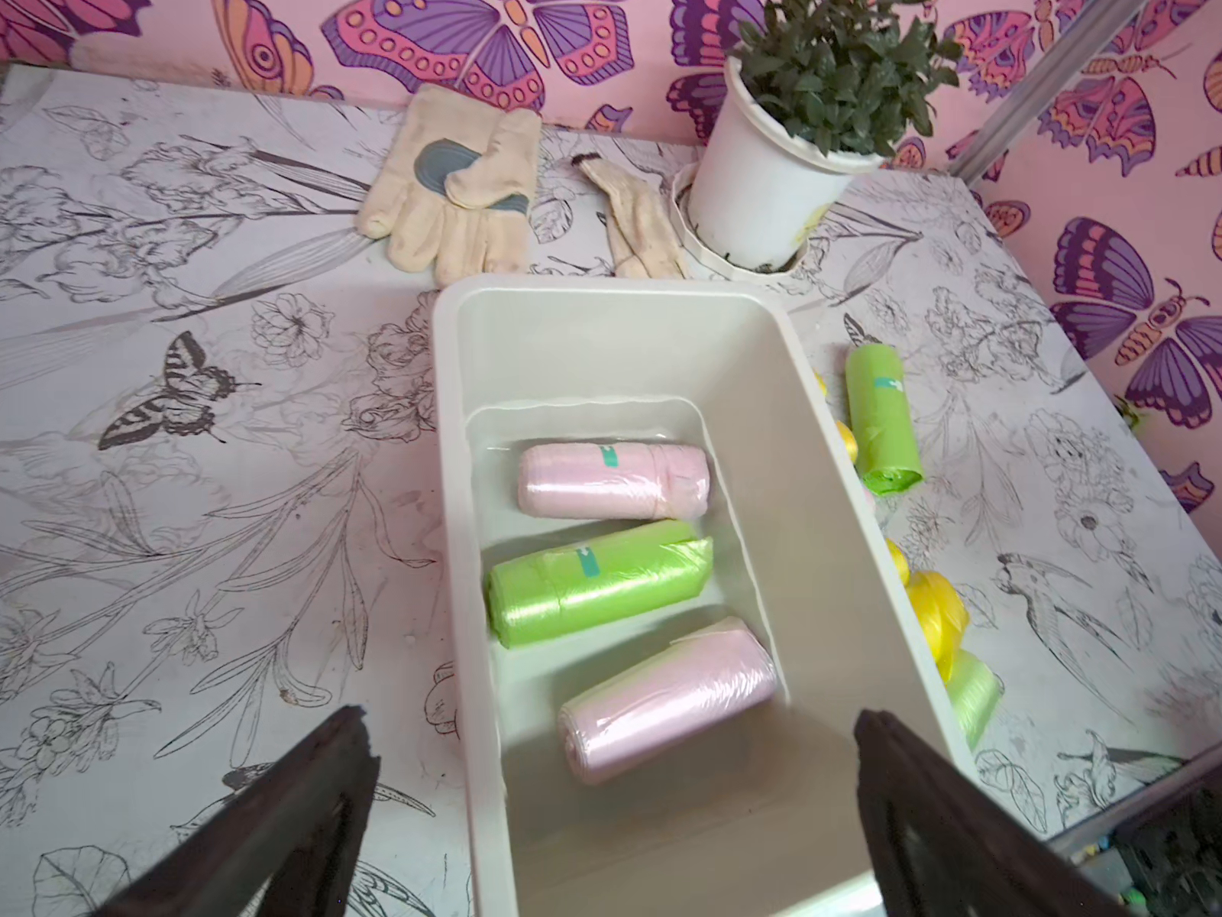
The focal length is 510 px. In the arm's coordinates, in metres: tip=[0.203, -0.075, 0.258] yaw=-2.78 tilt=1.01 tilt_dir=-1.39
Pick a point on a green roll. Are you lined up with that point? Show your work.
Green roll: pixel (562, 590)
Where the gripper would land if it went straight down: (503, 756)
Offset right in the image: about 0.022 m
Offset up in the image: about 0.081 m
Image right, in the arm's axes = (cos(yaw), sin(yaw)) = (cos(-2.78), sin(-2.78)) = (-0.935, -0.354)
Image up, in the arm's axes = (-sin(yaw), cos(yaw)) = (0.354, -0.935)
Move = offset right * image right + offset up * image up = 0.022 * (-0.935, -0.354) + 0.081 * (0.354, -0.935) = (0.008, -0.084) m
Target = tip + move = (0.203, -0.075) + (0.008, -0.084) = (0.211, -0.159) m
Distance to move = sqrt(0.008^2 + (-0.084)^2) = 0.084 m
Lined up (within 0.02 m)? 0.084 >= 0.02, so no
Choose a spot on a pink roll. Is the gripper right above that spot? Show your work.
Pink roll: pixel (710, 676)
Where the gripper would land if it went straight down: (503, 756)
Offset right in the image: about 0.115 m
Offset up in the image: about 0.039 m
Image right, in the arm's axes = (cos(yaw), sin(yaw)) = (cos(-2.78), sin(-2.78)) = (-0.935, -0.354)
Image up, in the arm's axes = (-sin(yaw), cos(yaw)) = (0.354, -0.935)
Move = offset right * image right + offset up * image up = 0.115 * (-0.935, -0.354) + 0.039 * (0.354, -0.935) = (-0.094, -0.077) m
Target = tip + move = (0.203, -0.075) + (-0.094, -0.077) = (0.109, -0.152) m
Distance to move = sqrt((-0.094)^2 + (-0.077)^2) = 0.122 m
Lined up (within 0.02 m)? 0.122 >= 0.02, so no
